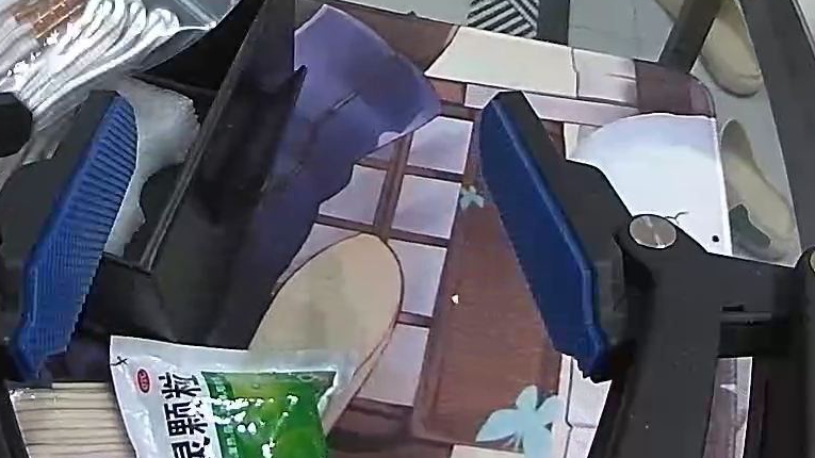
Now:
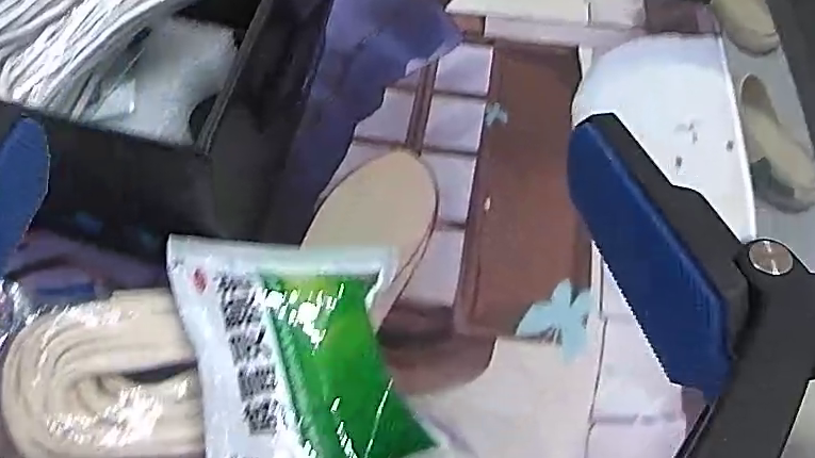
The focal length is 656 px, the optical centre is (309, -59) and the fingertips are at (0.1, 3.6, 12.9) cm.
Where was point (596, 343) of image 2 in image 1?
[559, 450]
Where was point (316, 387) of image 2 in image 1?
out of view
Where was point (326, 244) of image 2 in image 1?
[279, 345]
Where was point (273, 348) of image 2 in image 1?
out of view
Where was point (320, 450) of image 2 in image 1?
out of view
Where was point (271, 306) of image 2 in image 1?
[217, 412]
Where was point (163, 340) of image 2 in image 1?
[104, 436]
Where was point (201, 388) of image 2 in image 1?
out of view
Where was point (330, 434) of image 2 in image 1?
out of view
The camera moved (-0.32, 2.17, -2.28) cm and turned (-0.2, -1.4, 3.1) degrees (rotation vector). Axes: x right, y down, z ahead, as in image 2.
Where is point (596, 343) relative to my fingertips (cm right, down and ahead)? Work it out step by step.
Same point in image 1: (559, 450)
Lens distortion: too large to triangulate
Estimated depth ≈ 16.1 cm
Right of the camera ≈ 8.9 cm
Down from the camera ≈ 12.5 cm
From the fingertips = (right, down, depth) - fingertips = (8.9, 12.5, 16.1) - (0.1, 3.6, 12.9) = (8.8, 8.9, 3.2) cm
Would the fingertips close on that exact spot? no
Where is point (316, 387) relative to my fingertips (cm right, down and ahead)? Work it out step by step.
Same point in image 1: out of view, so can't triangulate
Estimated depth ≈ 13.8 cm
Right of the camera ≈ 0.2 cm
Down from the camera ≈ 11.3 cm
From the fingertips = (right, down, depth) - fingertips = (0.2, 11.3, 13.8) - (0.1, 3.6, 12.9) = (0.1, 7.7, 0.9) cm
Would the fingertips close on that exact spot? no
